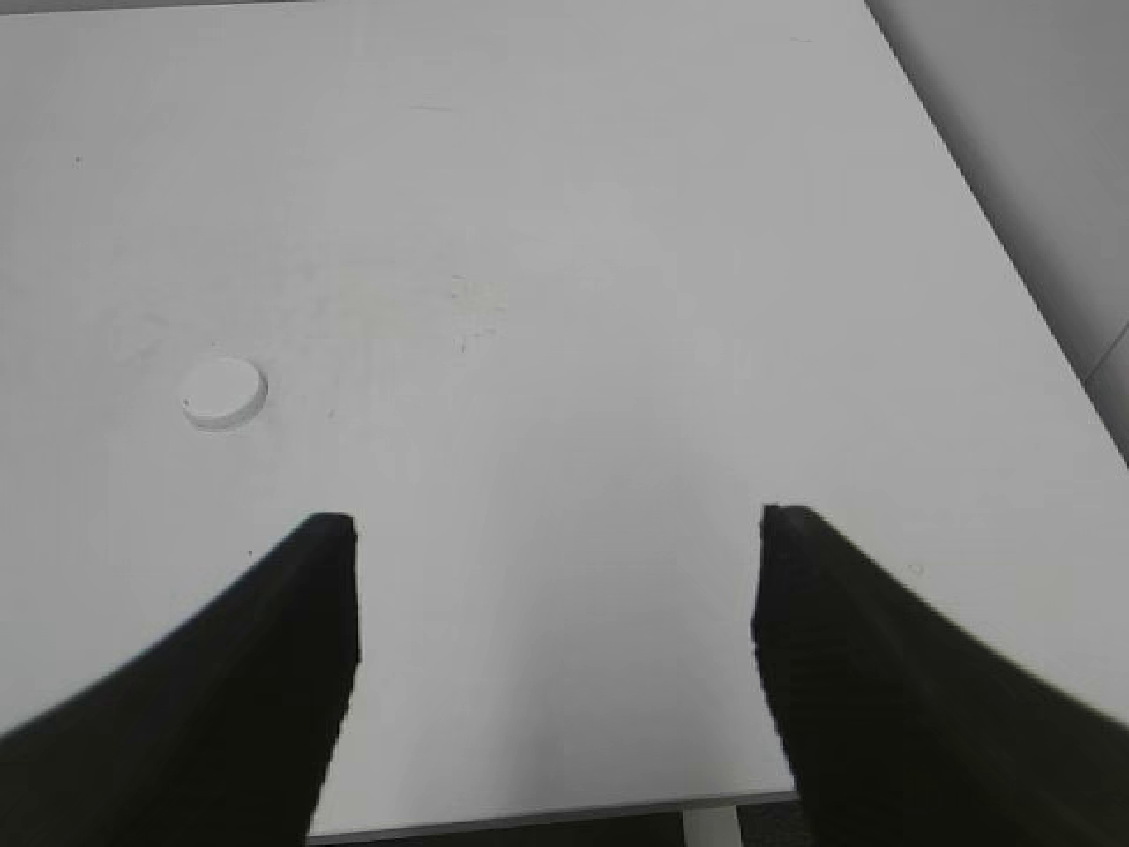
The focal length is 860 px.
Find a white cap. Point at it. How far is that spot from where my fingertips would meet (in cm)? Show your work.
Where the fingertips would meet: at (560, 572), depth ~ 12.1 cm
White cap: at (224, 389), depth ~ 43.1 cm
Forward = object depth - fingertip depth = 43.1 - 12.1 = 31.0 cm
Right of the fingertips ~ -16.9 cm
Down from the fingertips ~ -2.7 cm
Total distance = sqrt(forward**2 + right**2 + down**2) = sqrt(31.0**2 + (-16.9)**2 + (-2.7)**2) = 35.4 cm
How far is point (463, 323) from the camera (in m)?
0.466
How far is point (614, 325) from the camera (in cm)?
46.6
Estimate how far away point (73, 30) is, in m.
0.637
